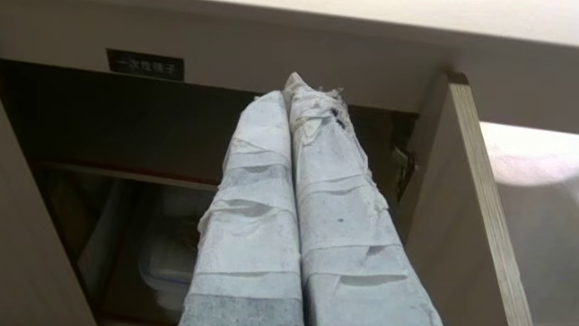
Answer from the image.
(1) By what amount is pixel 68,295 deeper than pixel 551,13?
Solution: About 46.9 cm
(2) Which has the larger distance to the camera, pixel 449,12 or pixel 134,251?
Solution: Pixel 134,251
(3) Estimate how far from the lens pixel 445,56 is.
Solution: About 44.4 cm
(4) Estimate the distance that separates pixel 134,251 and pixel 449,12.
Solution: About 87.3 cm
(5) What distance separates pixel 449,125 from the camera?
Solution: About 43.9 cm
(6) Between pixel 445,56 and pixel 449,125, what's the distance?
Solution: About 5.3 cm
